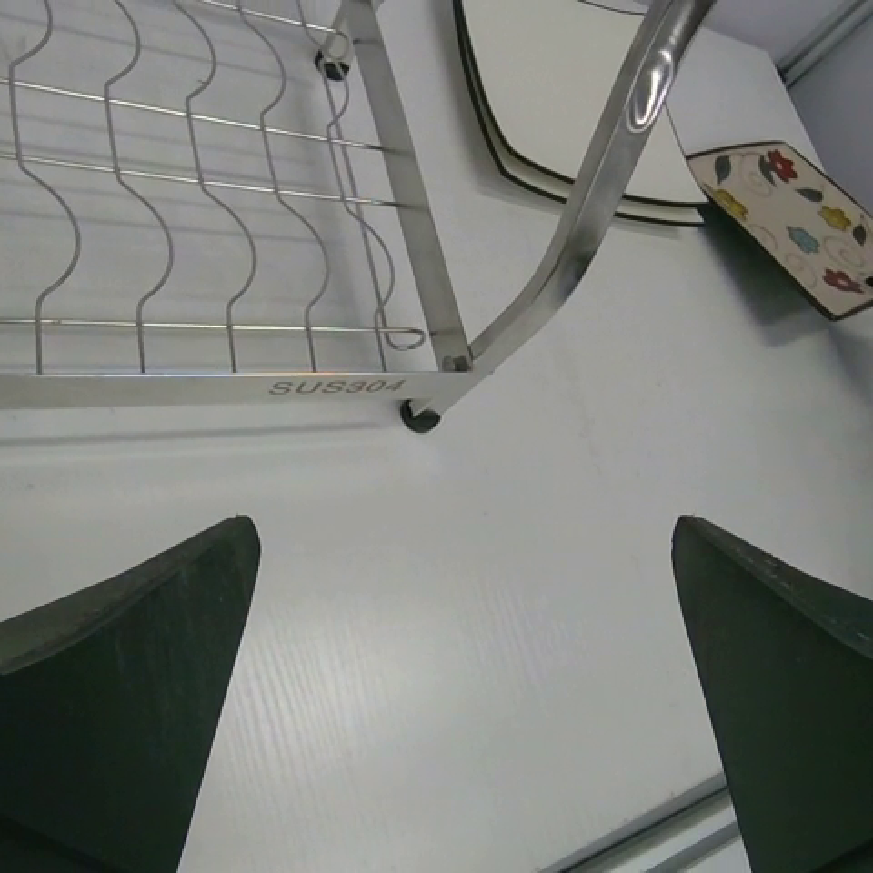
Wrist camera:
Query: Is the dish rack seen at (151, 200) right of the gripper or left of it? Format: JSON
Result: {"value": "left"}
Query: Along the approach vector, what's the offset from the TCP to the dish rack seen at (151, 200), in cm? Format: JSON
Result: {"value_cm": 26.1}
